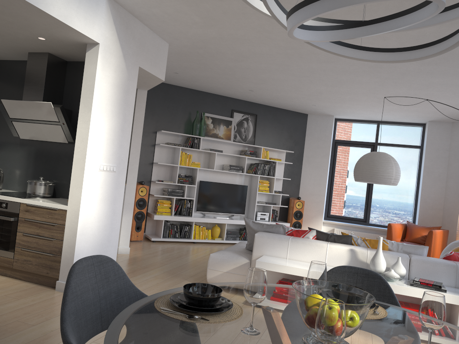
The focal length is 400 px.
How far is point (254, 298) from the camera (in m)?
1.365
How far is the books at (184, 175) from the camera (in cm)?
771.4
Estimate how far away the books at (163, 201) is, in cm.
759.2
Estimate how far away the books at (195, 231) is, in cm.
771.8
